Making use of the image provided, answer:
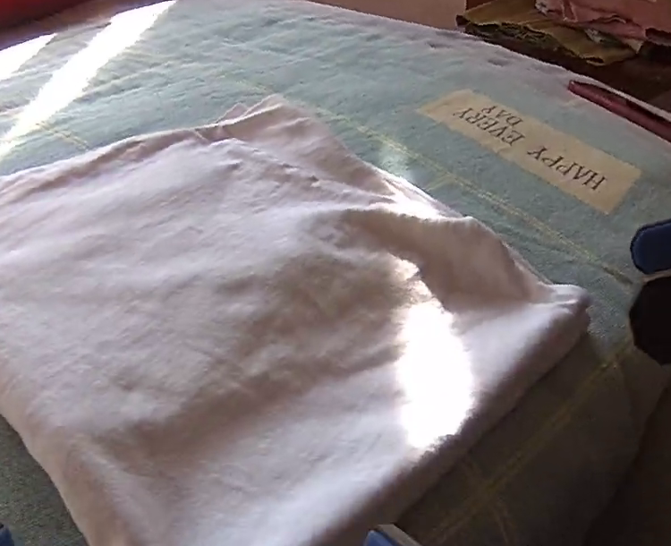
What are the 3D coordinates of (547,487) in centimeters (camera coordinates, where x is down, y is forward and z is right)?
(7.7, 23.7, 8.3)

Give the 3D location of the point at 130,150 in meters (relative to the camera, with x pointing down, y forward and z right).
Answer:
(-0.072, 0.364, -0.114)

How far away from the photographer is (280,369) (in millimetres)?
239

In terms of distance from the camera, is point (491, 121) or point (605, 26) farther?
point (605, 26)

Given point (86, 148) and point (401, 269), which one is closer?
point (401, 269)

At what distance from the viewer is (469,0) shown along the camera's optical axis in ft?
4.089

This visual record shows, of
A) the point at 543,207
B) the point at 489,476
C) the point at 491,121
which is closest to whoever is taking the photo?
the point at 489,476

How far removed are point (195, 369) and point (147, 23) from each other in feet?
1.922

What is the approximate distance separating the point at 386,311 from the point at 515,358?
0.184ft

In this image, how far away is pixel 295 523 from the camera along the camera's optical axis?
0.189m

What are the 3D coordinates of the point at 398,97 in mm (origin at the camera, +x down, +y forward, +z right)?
(-134, 500, 52)

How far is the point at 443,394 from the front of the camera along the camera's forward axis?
24.0cm

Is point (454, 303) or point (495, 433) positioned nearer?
point (495, 433)

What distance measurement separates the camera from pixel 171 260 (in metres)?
0.278

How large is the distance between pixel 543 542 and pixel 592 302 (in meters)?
0.134

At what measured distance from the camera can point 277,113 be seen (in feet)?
1.270

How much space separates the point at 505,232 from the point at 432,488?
0.578 ft

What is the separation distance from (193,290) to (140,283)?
2.2 cm

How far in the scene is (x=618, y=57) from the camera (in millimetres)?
1014

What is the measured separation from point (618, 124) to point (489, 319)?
32.3 centimetres

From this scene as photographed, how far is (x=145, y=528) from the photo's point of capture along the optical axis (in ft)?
0.583

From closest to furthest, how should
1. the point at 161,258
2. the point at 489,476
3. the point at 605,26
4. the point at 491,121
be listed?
1. the point at 489,476
2. the point at 161,258
3. the point at 491,121
4. the point at 605,26

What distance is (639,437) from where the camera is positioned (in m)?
0.272
